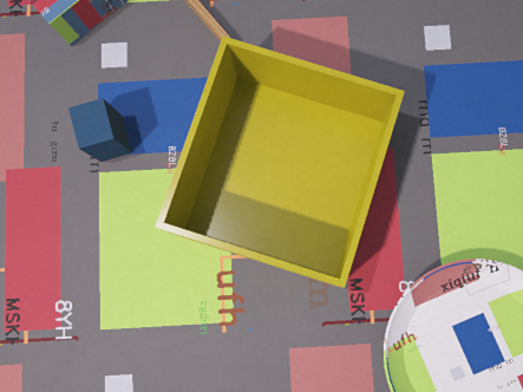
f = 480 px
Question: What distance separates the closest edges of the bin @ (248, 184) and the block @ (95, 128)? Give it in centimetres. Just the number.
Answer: 7.1

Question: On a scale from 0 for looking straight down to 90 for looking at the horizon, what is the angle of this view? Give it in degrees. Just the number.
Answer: 11

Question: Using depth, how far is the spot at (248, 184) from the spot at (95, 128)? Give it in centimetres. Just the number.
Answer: 14.8

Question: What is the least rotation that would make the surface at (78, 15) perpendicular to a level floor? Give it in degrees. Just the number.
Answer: 0

